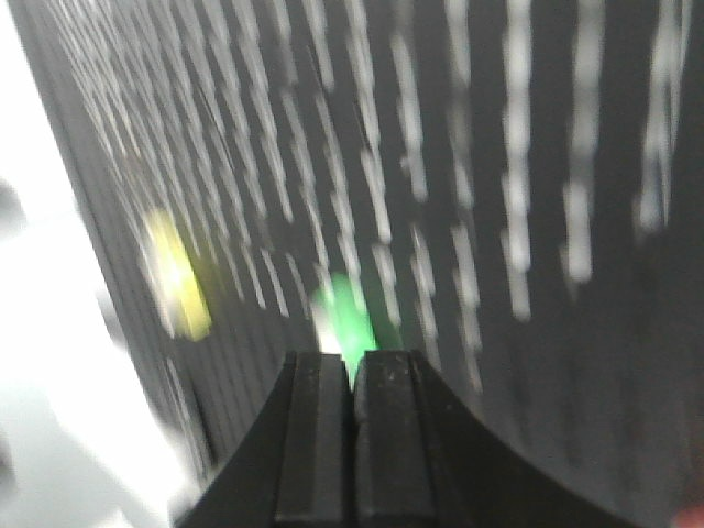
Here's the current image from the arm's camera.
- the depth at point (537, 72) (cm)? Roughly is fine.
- 14 centimetres
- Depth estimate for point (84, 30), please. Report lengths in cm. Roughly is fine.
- 29 centimetres
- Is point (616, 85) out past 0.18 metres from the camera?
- nope
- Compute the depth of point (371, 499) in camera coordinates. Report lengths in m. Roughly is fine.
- 0.07 metres
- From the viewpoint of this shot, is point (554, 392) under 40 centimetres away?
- yep
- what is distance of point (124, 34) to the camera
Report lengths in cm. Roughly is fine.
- 26 centimetres
